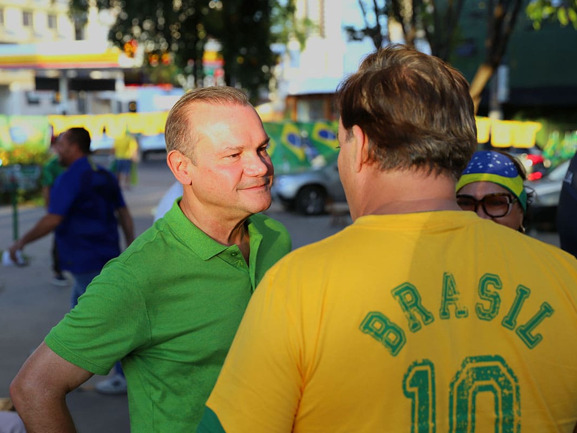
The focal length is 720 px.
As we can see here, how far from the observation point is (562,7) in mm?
10235

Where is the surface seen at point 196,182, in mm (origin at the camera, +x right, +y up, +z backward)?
(-273, 102, -2140)

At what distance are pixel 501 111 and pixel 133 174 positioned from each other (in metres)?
18.7

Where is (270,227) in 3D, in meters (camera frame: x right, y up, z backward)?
(-0.06, -0.04, -2.51)

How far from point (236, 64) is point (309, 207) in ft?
16.7

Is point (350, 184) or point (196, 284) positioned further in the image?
point (196, 284)

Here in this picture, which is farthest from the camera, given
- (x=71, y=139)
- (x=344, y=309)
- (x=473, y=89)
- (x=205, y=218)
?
(x=473, y=89)

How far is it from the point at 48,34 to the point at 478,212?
70.8 m

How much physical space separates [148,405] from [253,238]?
0.61m

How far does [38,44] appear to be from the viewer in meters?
39.8

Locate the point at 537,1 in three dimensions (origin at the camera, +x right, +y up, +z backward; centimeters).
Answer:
(375, 323, -1094)

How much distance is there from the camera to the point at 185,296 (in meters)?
2.01

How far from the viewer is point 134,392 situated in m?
2.02

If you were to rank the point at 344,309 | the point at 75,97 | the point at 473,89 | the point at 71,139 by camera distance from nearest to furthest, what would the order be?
the point at 344,309, the point at 71,139, the point at 473,89, the point at 75,97

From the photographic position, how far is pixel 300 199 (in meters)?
16.6

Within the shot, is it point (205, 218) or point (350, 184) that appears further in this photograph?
point (205, 218)

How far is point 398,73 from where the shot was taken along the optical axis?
1472 mm

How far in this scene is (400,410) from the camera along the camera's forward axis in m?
1.39

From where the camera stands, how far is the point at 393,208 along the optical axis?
1.47 metres

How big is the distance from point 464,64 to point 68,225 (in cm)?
3246

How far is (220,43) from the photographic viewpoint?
40.3 feet

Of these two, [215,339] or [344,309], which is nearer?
[344,309]

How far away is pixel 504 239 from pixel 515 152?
16.9 m
